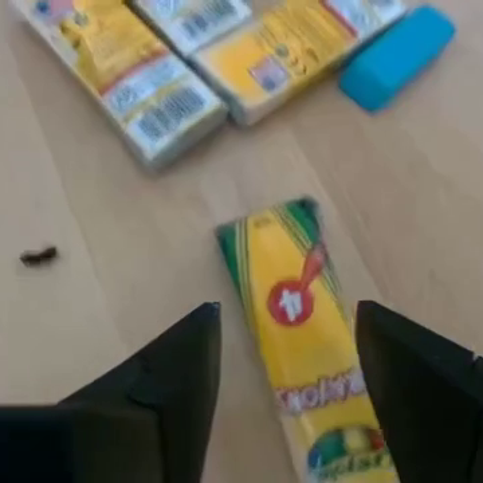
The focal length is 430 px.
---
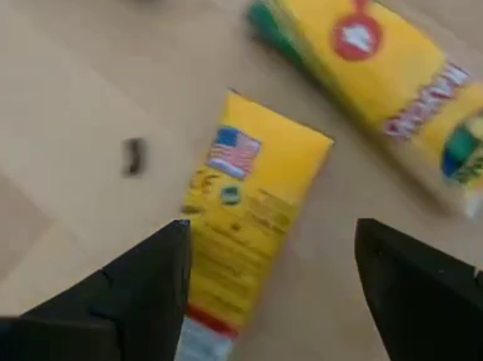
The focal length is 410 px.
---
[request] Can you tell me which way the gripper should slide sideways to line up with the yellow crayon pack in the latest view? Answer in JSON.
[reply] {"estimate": "right"}
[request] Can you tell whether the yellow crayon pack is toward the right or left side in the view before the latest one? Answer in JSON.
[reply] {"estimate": "left"}
